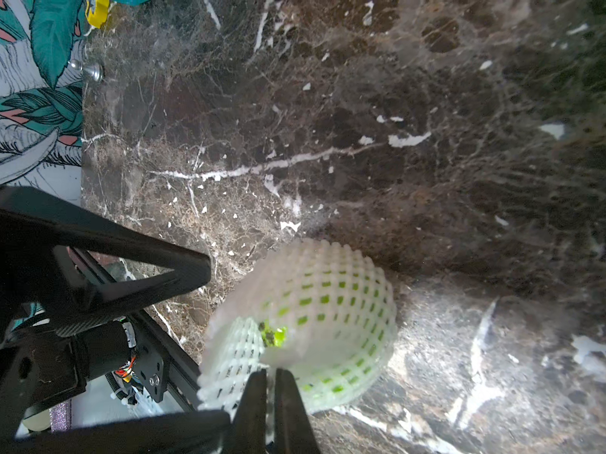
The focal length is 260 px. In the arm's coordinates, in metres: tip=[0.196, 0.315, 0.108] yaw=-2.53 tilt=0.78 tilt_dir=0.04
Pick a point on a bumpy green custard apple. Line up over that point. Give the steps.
Bumpy green custard apple: pixel (274, 336)
Going straight down, the gripper lands at: (299, 356)
Offset right in the image ≈ -0.008 m
Offset up in the image ≈ 0.007 m
Image right, in the arm's axes = (cos(yaw), sin(yaw)) = (cos(-2.53), sin(-2.53)) = (-0.819, -0.574)
Image up, in the arm's axes = (-sin(yaw), cos(yaw)) = (0.574, -0.819)
Move = offset right × image right + offset up × image up = -0.008 × (-0.819, -0.574) + 0.007 × (0.574, -0.819) = (0.011, -0.001) m
New position = tip + move = (0.196, 0.315) + (0.011, -0.001) = (0.207, 0.314) m
Distance to move = √(0.011² + (-0.001)²) = 0.011 m
Lined up already (within 0.02 m)? 0.011 < 0.02, so yes
